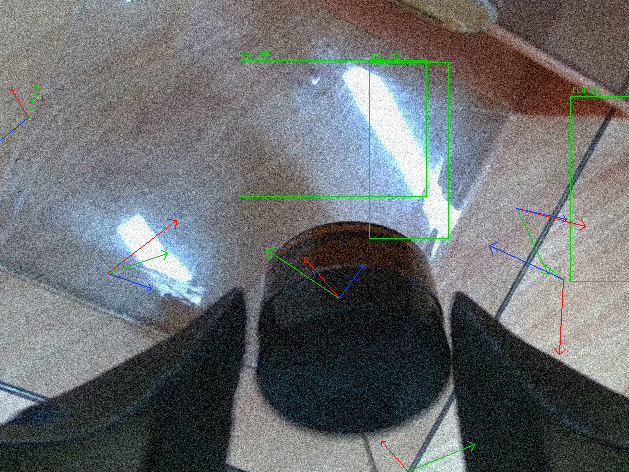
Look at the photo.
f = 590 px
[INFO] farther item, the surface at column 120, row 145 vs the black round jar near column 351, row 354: The surface at column 120, row 145.
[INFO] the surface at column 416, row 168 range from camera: 0.227 metres.
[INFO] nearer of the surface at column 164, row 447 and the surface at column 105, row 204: The surface at column 164, row 447.
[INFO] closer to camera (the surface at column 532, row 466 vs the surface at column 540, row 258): The surface at column 532, row 466.
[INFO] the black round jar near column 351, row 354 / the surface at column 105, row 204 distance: 0.128 metres.
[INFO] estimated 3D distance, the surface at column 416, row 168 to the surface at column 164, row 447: 0.164 metres.
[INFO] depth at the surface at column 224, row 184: 0.221 metres.
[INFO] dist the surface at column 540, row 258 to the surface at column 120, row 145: 0.170 metres.
